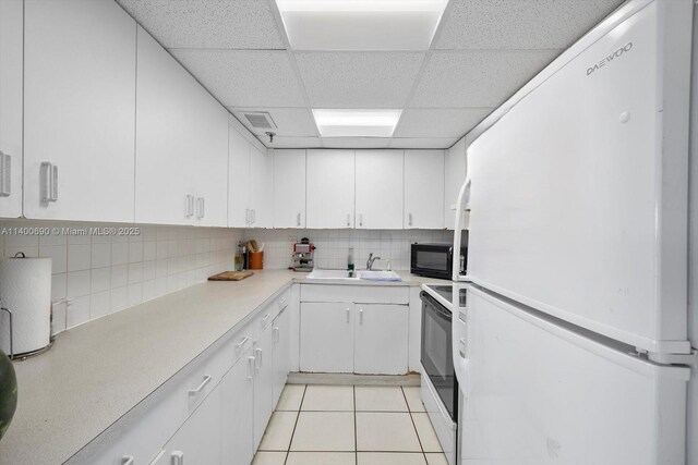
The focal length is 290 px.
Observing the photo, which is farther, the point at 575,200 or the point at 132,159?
the point at 132,159

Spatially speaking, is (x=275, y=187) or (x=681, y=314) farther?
(x=275, y=187)

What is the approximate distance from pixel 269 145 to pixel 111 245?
1796 millimetres

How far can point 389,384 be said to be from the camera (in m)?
2.55

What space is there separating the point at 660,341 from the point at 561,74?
0.53m

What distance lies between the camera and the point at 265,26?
49.0 inches

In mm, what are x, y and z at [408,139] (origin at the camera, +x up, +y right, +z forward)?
(868, 556, 2695)

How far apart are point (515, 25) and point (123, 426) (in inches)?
74.6

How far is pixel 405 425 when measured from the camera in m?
2.02

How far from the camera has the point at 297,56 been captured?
145cm

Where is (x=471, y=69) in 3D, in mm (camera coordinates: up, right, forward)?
(880, 660, 1549)

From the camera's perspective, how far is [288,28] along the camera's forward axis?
1.31 m

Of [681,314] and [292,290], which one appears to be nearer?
[681,314]

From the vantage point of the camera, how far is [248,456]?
59.4 inches

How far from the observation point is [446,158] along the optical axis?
9.63 ft

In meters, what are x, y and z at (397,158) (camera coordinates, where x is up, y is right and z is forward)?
(0.76, 0.50, 2.96)

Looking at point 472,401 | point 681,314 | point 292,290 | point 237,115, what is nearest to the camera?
point 681,314

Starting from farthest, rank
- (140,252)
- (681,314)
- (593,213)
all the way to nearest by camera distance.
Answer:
(140,252) → (593,213) → (681,314)

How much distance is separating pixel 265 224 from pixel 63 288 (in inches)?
68.3

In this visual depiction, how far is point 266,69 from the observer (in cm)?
157

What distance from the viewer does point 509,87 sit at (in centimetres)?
173

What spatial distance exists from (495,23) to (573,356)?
1317 millimetres

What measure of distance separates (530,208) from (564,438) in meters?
0.48
